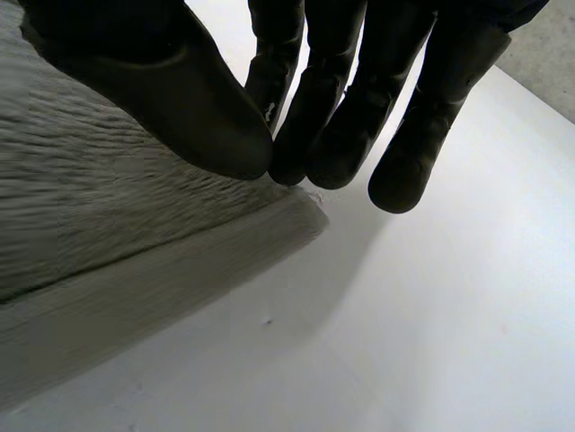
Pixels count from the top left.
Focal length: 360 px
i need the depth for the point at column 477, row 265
7 inches

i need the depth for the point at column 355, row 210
7 inches

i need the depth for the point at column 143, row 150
5 inches

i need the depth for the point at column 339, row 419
4 inches

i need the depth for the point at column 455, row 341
6 inches

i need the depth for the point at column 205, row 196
5 inches

